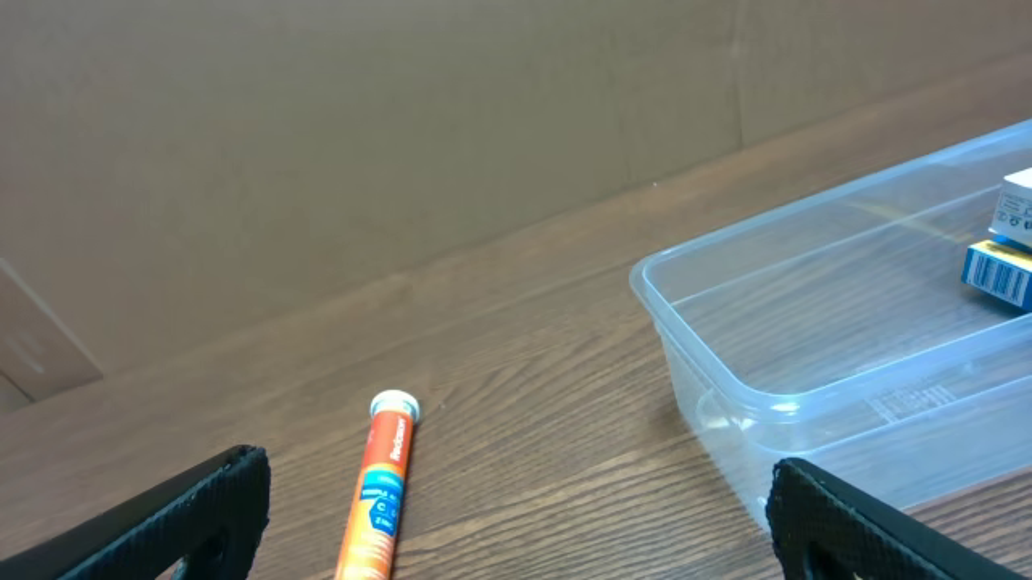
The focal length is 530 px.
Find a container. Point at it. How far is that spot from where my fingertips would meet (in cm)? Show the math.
Where the fingertips would meet: at (513, 477), depth ≈ 9.5 cm
Container: at (868, 319), depth ≈ 33.7 cm
Ahead = object depth − fingertip depth = 33.7 − 9.5 = 24.2 cm
Right of the fingertips ≈ 22.8 cm
Down from the fingertips ≈ -1.6 cm
Straight-line distance = √(ahead² + right² + down²) = √(24.2² + 22.8² + (-1.6)²) = 33.3 cm
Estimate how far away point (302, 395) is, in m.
0.457
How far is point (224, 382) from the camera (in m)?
0.518
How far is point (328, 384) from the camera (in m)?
0.460
